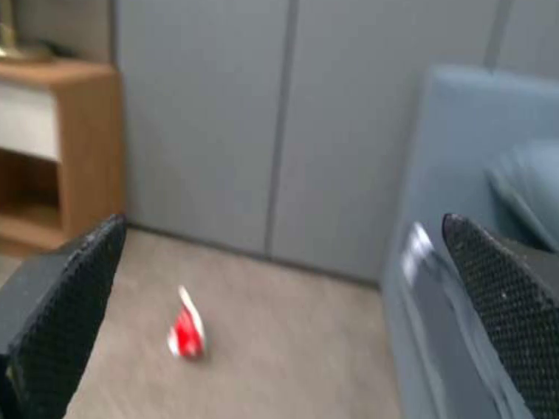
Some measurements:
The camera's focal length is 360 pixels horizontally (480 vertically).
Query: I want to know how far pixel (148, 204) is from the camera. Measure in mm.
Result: approximately 1365mm
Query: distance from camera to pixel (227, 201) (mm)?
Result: approximately 1313mm
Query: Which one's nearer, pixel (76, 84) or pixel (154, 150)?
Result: pixel (76, 84)
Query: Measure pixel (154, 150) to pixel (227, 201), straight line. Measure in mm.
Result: approximately 303mm
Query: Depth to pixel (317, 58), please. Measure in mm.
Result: approximately 1126mm
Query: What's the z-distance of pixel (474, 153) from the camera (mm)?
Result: approximately 962mm
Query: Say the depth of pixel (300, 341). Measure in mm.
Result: approximately 1037mm
